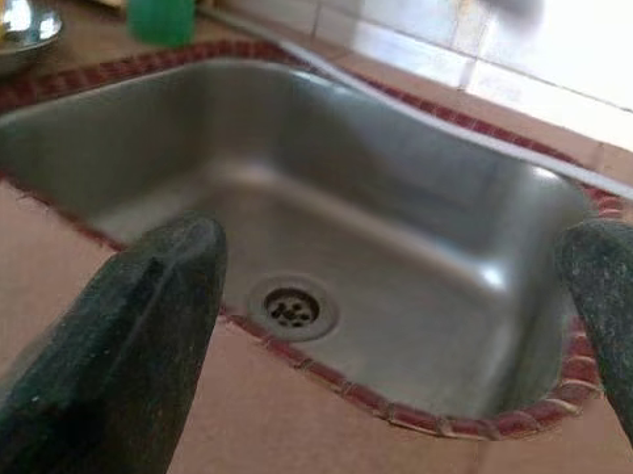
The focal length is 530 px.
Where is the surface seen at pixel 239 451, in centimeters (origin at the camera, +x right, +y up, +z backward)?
(-2.6, -7.3, -18.7)

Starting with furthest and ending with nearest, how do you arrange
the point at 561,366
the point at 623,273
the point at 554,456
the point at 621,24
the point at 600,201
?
the point at 621,24 → the point at 600,201 → the point at 561,366 → the point at 554,456 → the point at 623,273

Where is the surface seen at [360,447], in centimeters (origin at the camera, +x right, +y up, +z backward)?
(1.6, -7.6, -19.4)

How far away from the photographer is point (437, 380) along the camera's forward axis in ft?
1.422

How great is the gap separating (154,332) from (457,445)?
165 mm

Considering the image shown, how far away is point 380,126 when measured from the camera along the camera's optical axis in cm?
50.7

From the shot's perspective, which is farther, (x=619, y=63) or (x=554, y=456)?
(x=619, y=63)

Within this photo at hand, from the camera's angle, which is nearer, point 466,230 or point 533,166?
point 533,166

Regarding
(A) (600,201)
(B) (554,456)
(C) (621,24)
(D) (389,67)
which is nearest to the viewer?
(B) (554,456)

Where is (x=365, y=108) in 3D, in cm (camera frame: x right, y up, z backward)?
(4.9, 12.7, -50.7)

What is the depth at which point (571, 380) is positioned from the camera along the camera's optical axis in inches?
9.33

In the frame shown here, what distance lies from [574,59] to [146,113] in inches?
15.79

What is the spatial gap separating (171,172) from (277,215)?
11.8 cm

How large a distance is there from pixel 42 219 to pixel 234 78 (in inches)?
12.34

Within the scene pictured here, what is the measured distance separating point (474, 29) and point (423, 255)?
0.766 ft

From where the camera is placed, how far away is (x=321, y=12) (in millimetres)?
583

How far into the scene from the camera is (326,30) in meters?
0.589

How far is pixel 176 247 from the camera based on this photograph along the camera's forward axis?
0.266ft

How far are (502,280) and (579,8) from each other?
0.850 ft

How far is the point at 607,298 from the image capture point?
0.269 ft

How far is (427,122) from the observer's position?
0.476 metres

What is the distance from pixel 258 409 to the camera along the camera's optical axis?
0.659 ft

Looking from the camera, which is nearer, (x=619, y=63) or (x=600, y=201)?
(x=600, y=201)
